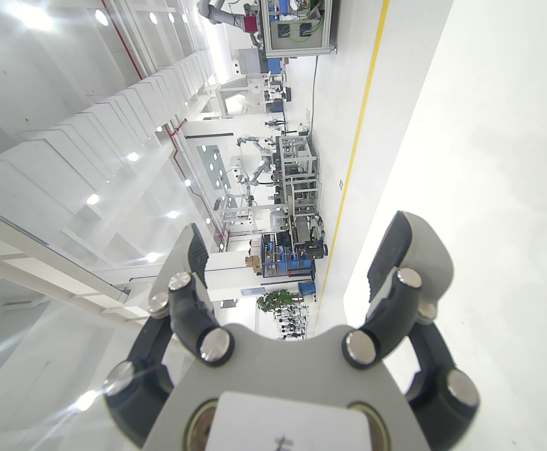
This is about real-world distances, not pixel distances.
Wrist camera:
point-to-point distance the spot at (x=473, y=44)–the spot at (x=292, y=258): 5.56 m
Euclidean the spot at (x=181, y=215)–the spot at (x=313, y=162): 4.42 m
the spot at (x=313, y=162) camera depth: 4.34 m
